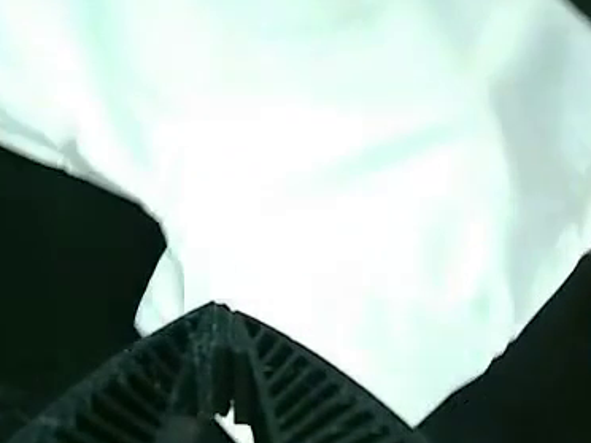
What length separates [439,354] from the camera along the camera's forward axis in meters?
0.290

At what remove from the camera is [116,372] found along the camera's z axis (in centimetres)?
11.1

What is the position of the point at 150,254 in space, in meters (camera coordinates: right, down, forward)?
(-0.056, 0.013, 0.273)

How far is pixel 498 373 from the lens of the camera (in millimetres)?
295

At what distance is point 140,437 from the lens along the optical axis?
9.9cm

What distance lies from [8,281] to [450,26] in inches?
7.68

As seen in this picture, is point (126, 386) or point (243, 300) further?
point (243, 300)

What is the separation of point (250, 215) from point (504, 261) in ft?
0.342

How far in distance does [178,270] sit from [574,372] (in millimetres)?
167

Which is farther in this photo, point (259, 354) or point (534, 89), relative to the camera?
point (534, 89)

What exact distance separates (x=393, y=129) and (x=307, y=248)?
0.188ft

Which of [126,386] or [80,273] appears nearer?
[126,386]

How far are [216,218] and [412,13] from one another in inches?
4.29

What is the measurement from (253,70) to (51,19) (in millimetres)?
75

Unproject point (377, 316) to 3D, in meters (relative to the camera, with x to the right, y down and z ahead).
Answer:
(0.032, 0.038, 0.285)

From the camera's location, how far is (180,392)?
11.0 cm

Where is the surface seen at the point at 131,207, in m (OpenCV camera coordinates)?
(-0.063, -0.005, 0.272)

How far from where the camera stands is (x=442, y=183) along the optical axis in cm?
28.4

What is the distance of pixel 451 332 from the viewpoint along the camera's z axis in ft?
0.950

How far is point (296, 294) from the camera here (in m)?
0.280

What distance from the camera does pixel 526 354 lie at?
29.6 centimetres
